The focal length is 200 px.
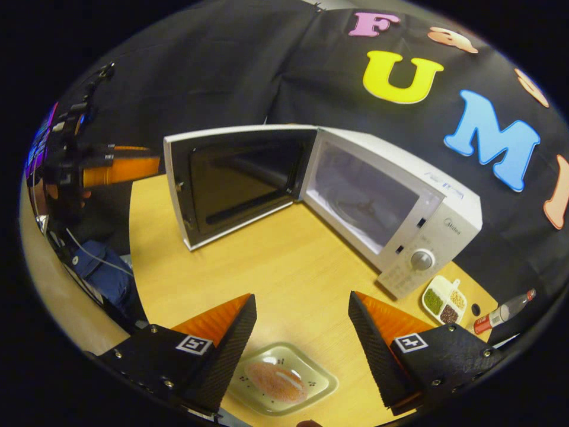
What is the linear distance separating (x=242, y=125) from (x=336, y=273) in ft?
3.39

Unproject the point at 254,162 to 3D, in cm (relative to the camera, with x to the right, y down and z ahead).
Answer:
(-6.0, -11.3, 35.4)

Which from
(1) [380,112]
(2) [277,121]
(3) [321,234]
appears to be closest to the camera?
(3) [321,234]

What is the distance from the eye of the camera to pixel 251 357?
204 millimetres

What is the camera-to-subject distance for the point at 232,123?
102.2cm

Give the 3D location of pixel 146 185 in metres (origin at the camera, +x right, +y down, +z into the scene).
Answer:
(-0.466, -0.107, 0.507)

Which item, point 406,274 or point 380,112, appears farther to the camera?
point 380,112

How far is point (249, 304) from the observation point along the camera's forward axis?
0.432 ft

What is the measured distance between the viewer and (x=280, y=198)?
486 millimetres

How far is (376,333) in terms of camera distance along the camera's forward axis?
77mm

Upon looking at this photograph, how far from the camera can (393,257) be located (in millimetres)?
329

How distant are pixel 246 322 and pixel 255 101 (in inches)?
44.28

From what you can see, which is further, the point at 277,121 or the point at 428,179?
the point at 277,121

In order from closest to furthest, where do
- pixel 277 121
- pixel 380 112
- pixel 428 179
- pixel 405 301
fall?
pixel 428 179 < pixel 405 301 < pixel 380 112 < pixel 277 121

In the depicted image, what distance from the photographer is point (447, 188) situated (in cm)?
24.6

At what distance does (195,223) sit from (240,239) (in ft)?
0.38

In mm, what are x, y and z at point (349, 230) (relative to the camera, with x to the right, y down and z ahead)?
(159, 47, 443)

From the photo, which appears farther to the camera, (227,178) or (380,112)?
(380,112)

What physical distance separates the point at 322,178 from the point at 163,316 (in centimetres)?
51.2

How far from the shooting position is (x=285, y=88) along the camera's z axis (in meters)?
0.80

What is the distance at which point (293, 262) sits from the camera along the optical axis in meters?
0.38

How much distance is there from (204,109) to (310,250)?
4.160 ft

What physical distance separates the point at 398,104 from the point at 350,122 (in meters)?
0.24
